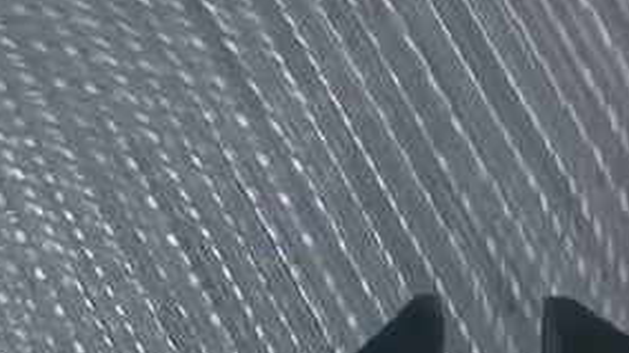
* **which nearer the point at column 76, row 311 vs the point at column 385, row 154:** the point at column 385, row 154
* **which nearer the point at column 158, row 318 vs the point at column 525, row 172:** the point at column 525, row 172
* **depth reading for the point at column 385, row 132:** 15.7 cm
